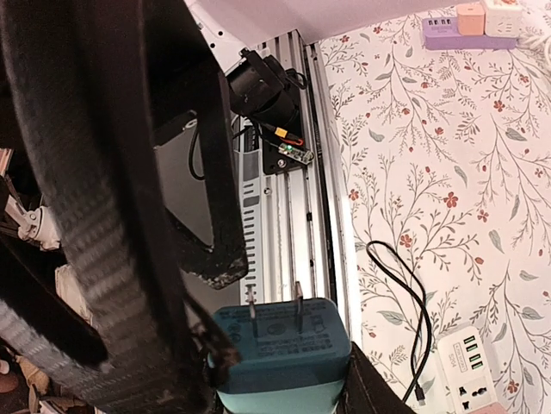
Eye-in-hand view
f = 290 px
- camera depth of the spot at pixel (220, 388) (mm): 71
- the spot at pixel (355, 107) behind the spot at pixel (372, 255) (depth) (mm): 70
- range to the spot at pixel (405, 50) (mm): 405
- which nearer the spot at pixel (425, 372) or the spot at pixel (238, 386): spot at pixel (238, 386)
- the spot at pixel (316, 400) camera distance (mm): 78
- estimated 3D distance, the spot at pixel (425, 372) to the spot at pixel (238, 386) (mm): 311
